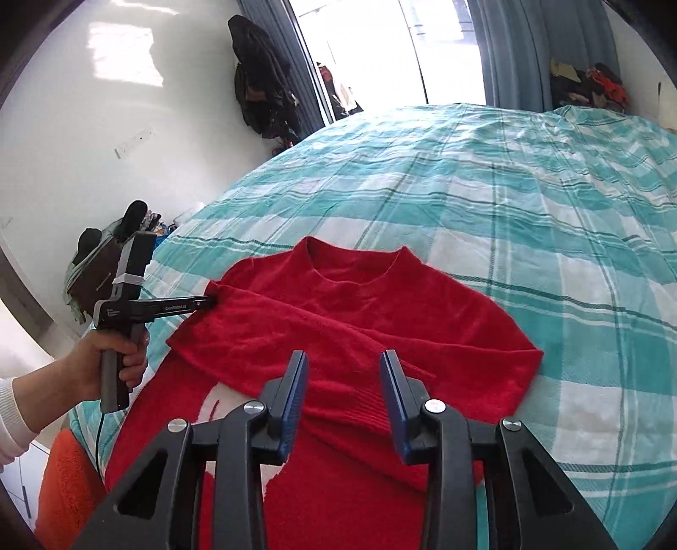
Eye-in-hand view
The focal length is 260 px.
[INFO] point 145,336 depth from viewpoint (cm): 23.9
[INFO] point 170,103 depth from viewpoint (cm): 126.8
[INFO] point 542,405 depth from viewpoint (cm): 14.9
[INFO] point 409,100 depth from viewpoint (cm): 203.3
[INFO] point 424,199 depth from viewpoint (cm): 38.4
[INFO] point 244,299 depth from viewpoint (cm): 31.2
